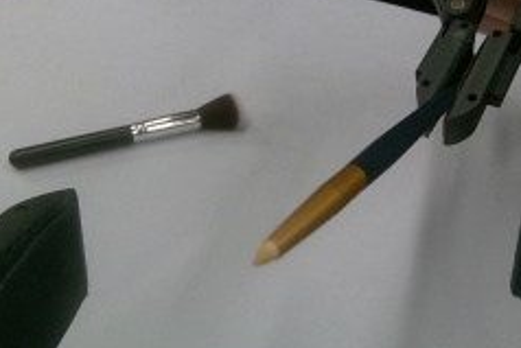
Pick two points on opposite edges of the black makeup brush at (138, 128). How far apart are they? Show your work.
Real size ≈ 14.4 cm
Endpoints: (10, 153), (238, 110)
Apparent size = sqrt((238 - 10)^2 + (153 - 110)^2) = 232 px
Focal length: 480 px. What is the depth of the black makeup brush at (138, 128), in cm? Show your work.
Distance from the camera = focal length * real size / apparent size = 480 * 14.4 / 232 = 29.8 cm
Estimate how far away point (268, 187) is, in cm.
29.4
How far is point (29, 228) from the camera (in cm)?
7.4
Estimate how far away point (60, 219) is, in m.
0.081
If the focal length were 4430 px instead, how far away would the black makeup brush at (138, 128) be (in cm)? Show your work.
Distance from the camera = focal length * real size / apparent size = 4430 * 14.4 / 232 = 275.0 cm
